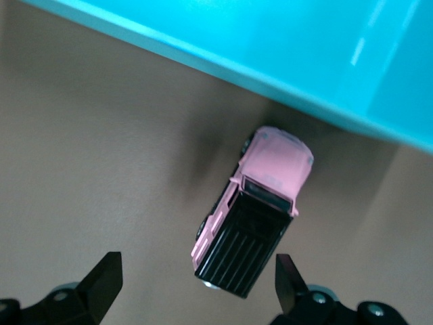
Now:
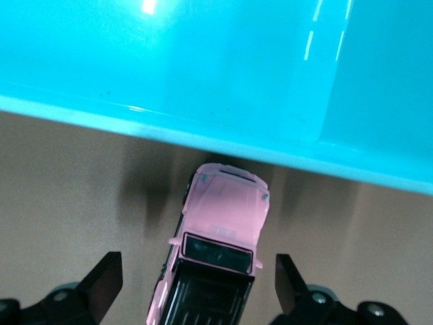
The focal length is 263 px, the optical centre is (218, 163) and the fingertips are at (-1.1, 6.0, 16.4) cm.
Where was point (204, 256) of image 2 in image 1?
[257, 195]
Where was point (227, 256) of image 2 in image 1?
[273, 200]
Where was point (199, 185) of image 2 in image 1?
[260, 142]
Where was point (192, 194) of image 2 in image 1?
[253, 148]
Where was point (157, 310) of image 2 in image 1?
[210, 232]
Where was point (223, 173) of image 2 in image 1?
[280, 135]
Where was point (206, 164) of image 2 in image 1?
[265, 126]
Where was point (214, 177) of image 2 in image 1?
[273, 137]
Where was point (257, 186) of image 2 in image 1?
[304, 151]
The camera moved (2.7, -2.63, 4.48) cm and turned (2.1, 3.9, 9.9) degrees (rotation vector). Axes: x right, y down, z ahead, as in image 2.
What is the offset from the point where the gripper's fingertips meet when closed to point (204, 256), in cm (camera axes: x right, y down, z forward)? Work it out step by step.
In image 1: (257, 195)
Lens distortion: small
Without the rotation = (257, 195) rotated by (-2.1, -3.9, -9.9) degrees = (245, 199)
Disparity in y = 199 - 256 = -57 px
Pixels from centre = 199 - 163 = 36 px
Depth = (focal length · move down - pixels from centre · move ahead) / disparity = (263 · (-2.63) - 36 · 4.48) / (-57) = (-691.69 - 161.28) / (-57) = -852.97 / (-57) = 15.0 cm
Right of the camera = (x - centre x) · depth / focal length = (204 - 218) · 15.0 / 263 = -0.8 cm
Down from the camera = (y - centre y) · depth / focal length = (256 - 163) · 15.0 / 263 = 5.3 cm
Offset = (right, down, depth) - fingertips = (-0.8, 5.3, 15.0) - (-1.1, 6.0, 16.4) = (0.3, -0.7, -1.4) cm
Would closing now pinch that exact spot? yes
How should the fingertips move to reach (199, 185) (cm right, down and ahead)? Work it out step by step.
In image 1: (260, 142)
Lens distortion: small
Without the rotation = (260, 142) rotated by (-2.1, -3.9, -9.9) degrees = (238, 146)
Disparity in x = 238 - 199 = 39 px
Pixels from centre = 238 - 218 = 20 px
Depth = (focal length · move right - pixels from centre · move ahead) / disparity = (263 · 2.7 - 20 · 4.48) / 39 = (710.1 - 89.6) / 39 = 620.5 / 39 = 15.9 cm
Right of the camera = (x - centre x) · depth / focal length = (199 - 218) · 15.9 / 263 = -1.1 cm
Down from the camera = (y - centre y) · depth / focal length = (185 - 163) · 15.9 / 263 = 1.3 cm
Offset = (right, down, depth) - fingertips = (-1.1, 1.3, 15.9) - (-1.1, 6.0, 16.4) = (0.0, -4.7, -0.5) cm
Would closing now pinch that exact spot? no
